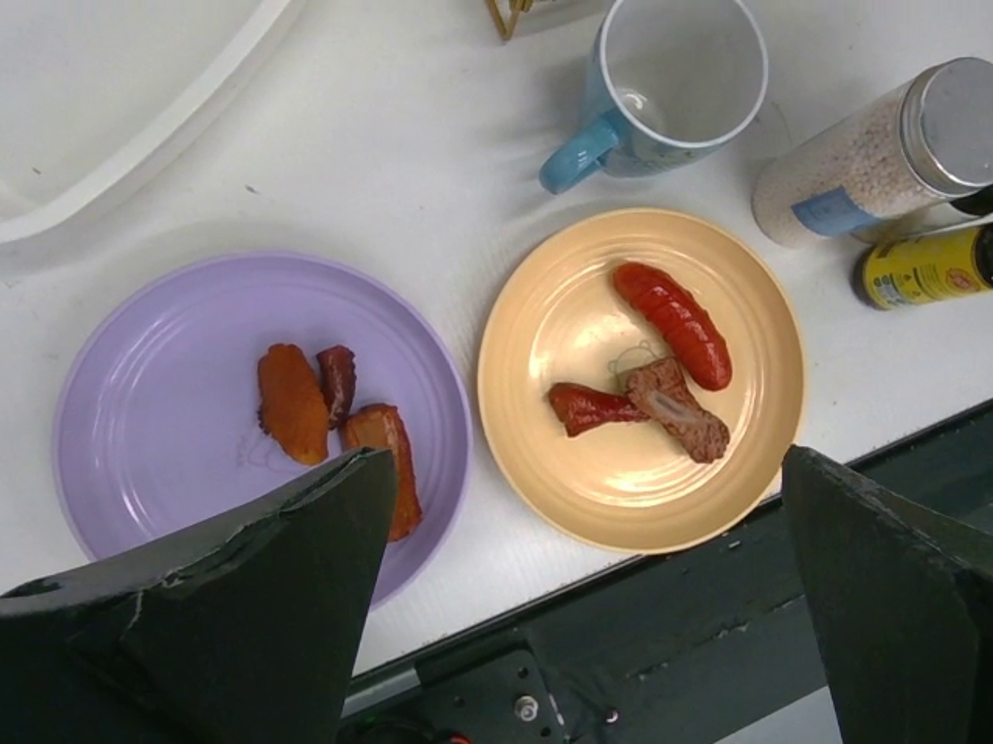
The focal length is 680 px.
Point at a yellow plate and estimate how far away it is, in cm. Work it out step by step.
Location: (613, 484)
Opposite edges: (640, 210), (640, 552)
Span in pixels = 552 - 210 = 342 px
Physical span: about 19.8 cm
Distance from the camera = focal length * physical span / span in pixels = 680 * 19.8 / 342 = 39.4 cm
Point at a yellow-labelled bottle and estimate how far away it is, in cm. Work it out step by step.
Location: (992, 256)
Opposite edges: (980, 225), (989, 291)
Span in pixels = sqrt((989 - 980)^2 + (291 - 225)^2) = 67 px
Physical span: about 3.5 cm
Distance from the camera = focal length * physical span / span in pixels = 680 * 3.5 / 67 = 35.5 cm
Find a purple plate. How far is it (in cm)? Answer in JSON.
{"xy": [165, 456], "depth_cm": 34.5}
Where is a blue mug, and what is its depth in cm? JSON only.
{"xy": [677, 65], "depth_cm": 36.4}
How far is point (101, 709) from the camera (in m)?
0.063
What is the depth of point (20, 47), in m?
0.330
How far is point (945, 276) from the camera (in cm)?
37.4
